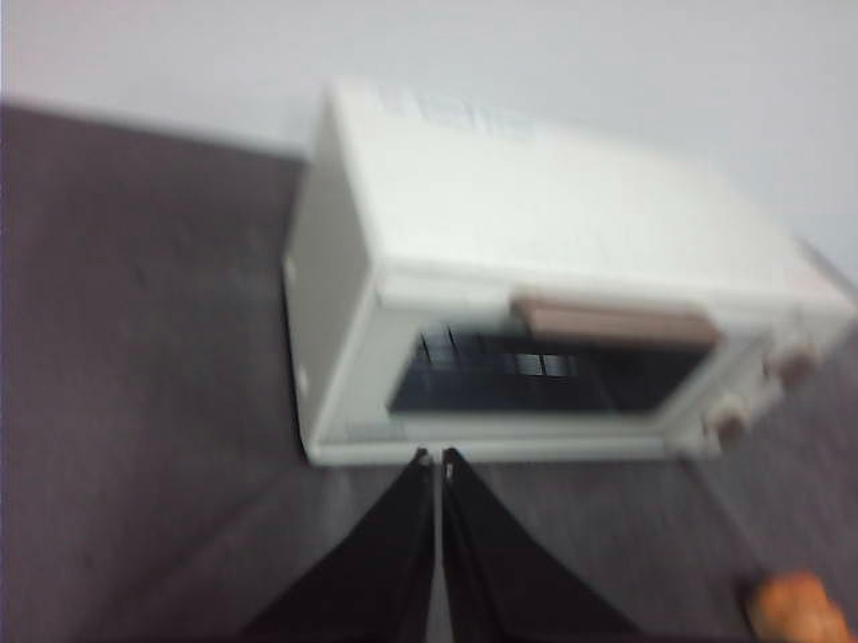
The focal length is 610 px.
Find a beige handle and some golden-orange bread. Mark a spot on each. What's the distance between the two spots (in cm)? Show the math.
Beige handle: pixel (555, 318), depth ≈ 31.7 cm
Golden-orange bread: pixel (791, 608), depth ≈ 42.7 cm
Offset in the image plane ≈ 27.6 cm
Depth offset = 42.7 - 31.7 = 11.0 cm
Straight-line distance = √(offset in the image plane² + depth offset²) = √(27.6² + 11.0²) = 29.7 cm
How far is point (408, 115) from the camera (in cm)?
41.8
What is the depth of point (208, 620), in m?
0.334
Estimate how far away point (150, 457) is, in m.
0.391
